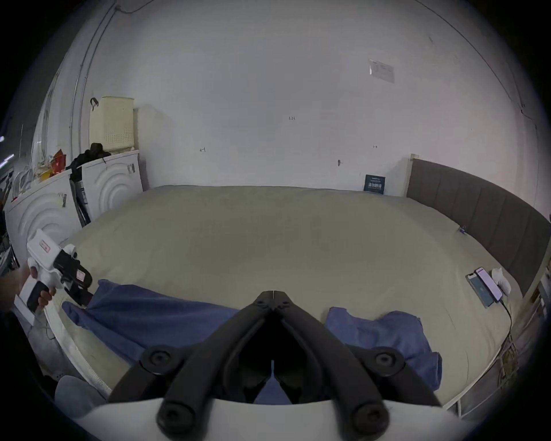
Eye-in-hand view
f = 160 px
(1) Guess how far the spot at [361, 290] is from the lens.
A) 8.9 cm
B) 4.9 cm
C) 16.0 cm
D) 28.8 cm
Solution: D)
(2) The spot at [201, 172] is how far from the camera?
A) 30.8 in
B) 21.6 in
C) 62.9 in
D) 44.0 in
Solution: D)
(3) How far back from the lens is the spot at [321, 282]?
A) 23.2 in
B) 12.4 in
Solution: B)
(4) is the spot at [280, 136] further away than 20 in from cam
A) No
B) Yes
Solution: B)
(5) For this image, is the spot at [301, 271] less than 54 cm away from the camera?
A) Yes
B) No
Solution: A)
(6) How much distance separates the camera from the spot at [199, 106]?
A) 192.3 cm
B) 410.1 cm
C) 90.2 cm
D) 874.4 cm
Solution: C)
